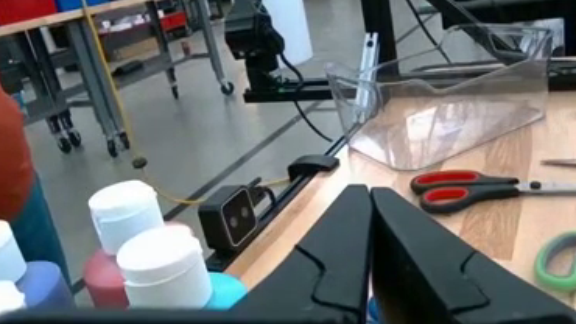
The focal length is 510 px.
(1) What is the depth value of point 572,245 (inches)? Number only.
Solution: 15.2
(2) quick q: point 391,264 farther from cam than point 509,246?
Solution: No
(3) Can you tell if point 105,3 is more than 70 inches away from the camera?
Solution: Yes
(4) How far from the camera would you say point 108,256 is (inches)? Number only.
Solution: 9.0
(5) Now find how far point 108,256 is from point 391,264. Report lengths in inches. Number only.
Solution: 6.9
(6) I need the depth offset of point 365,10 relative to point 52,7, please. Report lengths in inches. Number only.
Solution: -72.2
